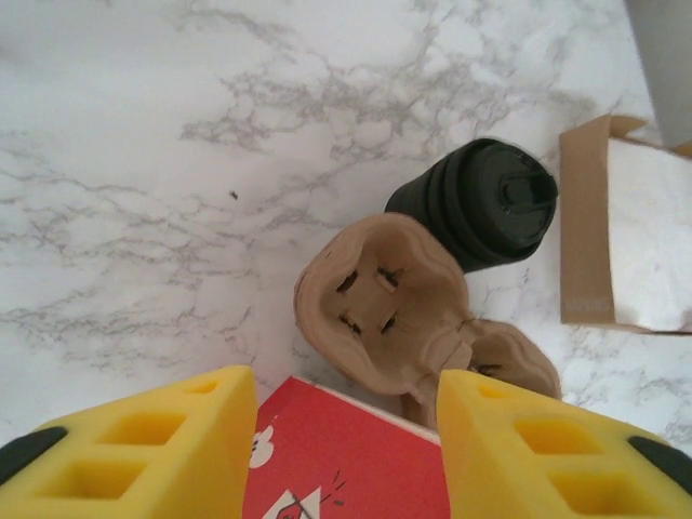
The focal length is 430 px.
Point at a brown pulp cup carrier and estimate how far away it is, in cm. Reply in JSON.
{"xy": [381, 303], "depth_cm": 31.6}
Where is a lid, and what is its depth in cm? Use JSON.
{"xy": [508, 195], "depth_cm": 27.5}
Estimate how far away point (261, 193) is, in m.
0.328
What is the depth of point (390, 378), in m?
0.272
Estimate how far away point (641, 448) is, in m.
0.061
